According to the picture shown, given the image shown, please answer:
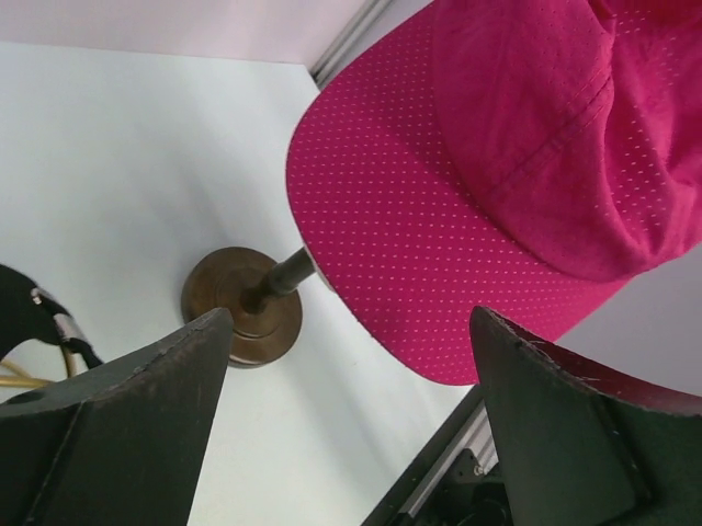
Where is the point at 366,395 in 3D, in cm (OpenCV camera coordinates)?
(1.7, 18.3, 60.8)

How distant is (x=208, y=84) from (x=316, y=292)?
36.4cm

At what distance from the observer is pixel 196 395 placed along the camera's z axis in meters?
0.12

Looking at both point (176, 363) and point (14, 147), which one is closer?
point (176, 363)

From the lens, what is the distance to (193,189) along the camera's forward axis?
565 mm

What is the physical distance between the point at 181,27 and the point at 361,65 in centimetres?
51.6

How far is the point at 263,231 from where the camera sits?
0.61 m

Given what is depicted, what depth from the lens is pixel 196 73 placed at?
65.4 cm

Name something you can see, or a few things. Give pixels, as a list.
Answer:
- magenta brim (439,252)

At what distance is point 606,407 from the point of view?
70 millimetres

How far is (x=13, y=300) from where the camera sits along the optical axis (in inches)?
8.72

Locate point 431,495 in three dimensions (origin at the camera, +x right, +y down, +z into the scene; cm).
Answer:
(10.8, 32.2, 59.6)

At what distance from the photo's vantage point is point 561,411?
0.09m

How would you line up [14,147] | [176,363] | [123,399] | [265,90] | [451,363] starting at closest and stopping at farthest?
[123,399], [176,363], [451,363], [14,147], [265,90]

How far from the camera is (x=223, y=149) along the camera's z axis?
0.63 metres

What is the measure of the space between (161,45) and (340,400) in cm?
56.3

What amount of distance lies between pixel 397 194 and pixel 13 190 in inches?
16.91

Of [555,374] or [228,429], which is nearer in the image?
[555,374]
